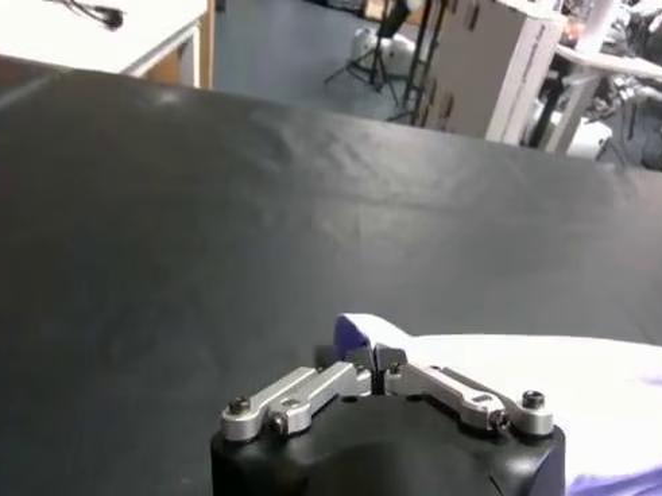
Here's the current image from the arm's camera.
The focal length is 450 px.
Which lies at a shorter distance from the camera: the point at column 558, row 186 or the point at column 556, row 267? the point at column 556, row 267
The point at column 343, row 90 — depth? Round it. 313cm
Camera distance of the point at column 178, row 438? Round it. 20cm
